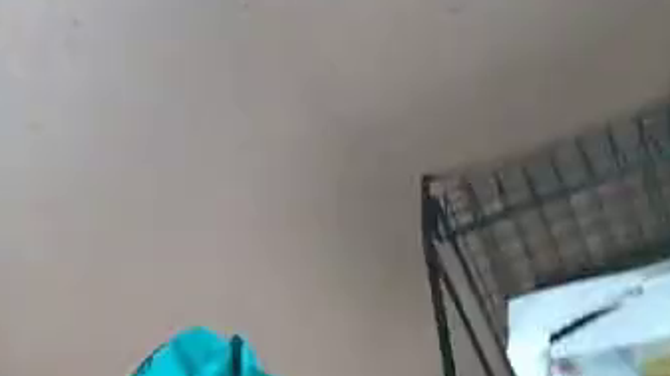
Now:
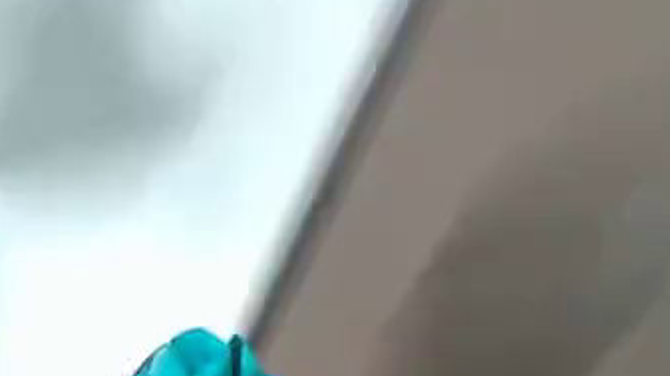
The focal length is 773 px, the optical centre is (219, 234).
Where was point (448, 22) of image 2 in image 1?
out of view
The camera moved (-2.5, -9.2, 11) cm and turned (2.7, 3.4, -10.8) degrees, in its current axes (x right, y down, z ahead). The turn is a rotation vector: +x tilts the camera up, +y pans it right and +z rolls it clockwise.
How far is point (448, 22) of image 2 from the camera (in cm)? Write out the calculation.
Match in image 1: out of view, so can't triangulate
Estimated depth: about 22.5 cm
